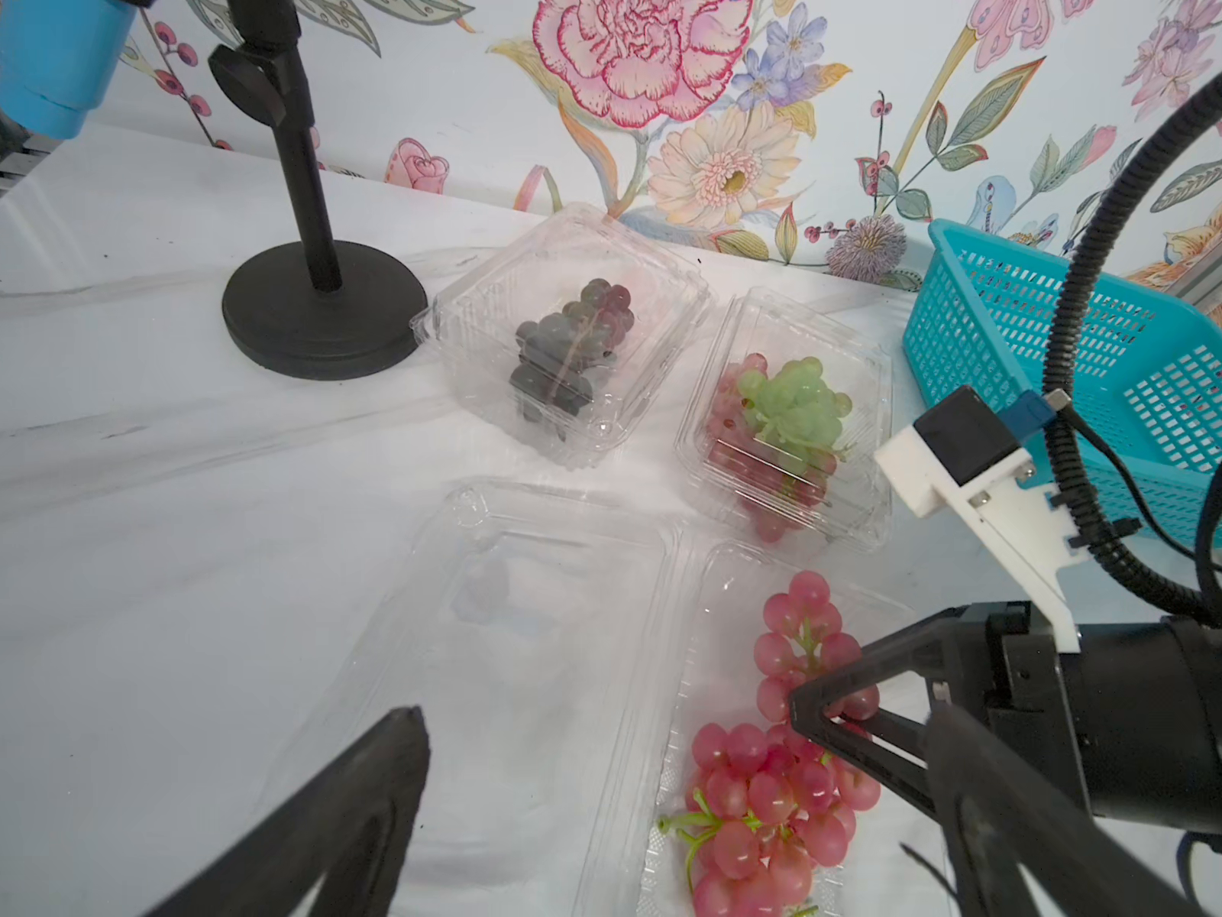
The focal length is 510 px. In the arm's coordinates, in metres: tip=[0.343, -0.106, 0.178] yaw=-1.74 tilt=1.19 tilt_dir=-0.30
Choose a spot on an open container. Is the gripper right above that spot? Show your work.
Open container: pixel (506, 651)
Going straight down, the gripper lands at: (562, 835)
Error right in the picture ≈ -0.036 m
Error up in the picture ≈ 0.068 m
Picture right, in the arm's axes = (cos(yaw), sin(yaw)) = (cos(-1.74), sin(-1.74)) = (-0.168, -0.986)
Picture up, in the arm's axes = (-sin(yaw), cos(yaw)) = (0.986, -0.168)
Move = error right × picture right + error up × picture up = -0.036 × (-0.168, -0.986) + 0.068 × (0.986, -0.168) = (0.073, 0.024) m
Target = tip + move = (0.343, -0.106) + (0.073, 0.024) = (0.416, -0.082) m
Distance to move = √(0.073² + 0.024²) = 0.077 m
Lined up (within 0.02 m)? 0.077 ≥ 0.02, so no
